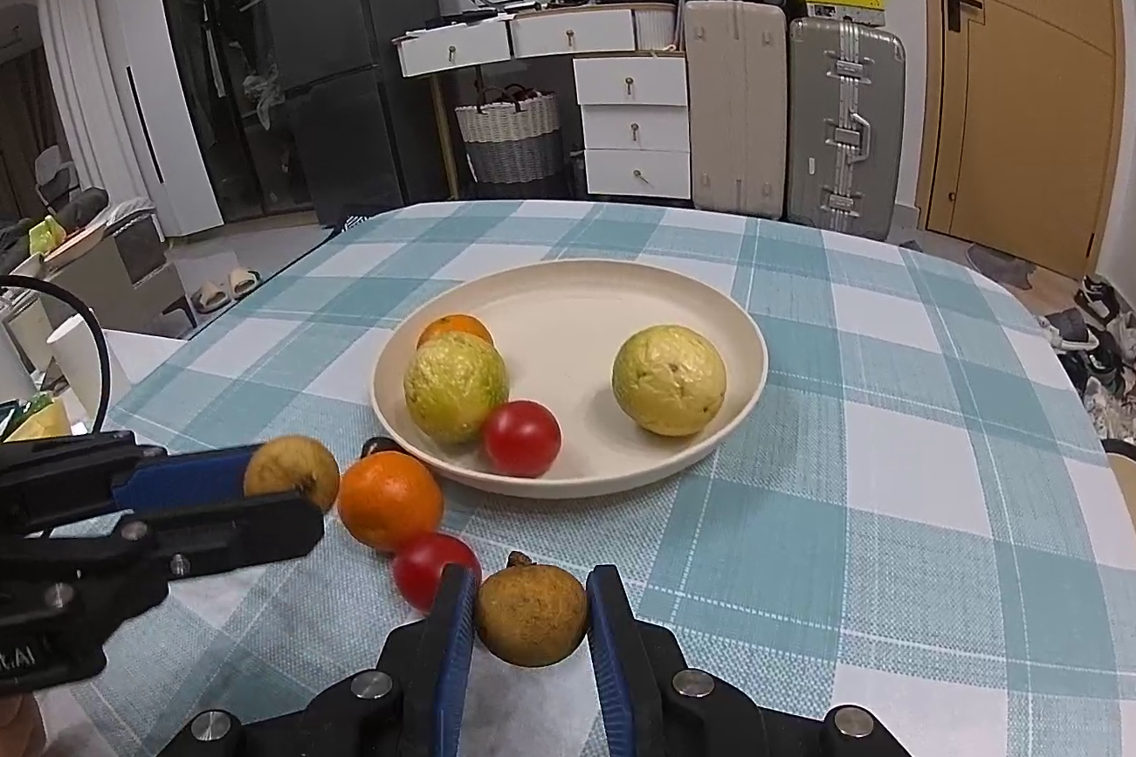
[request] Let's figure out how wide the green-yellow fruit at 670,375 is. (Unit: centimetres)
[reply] roughly 5.0 cm
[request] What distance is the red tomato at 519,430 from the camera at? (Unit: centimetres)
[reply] roughly 22.5 cm
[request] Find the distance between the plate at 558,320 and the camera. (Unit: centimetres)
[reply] roughly 33.5 cm
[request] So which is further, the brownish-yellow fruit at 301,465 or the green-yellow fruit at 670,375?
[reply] the green-yellow fruit
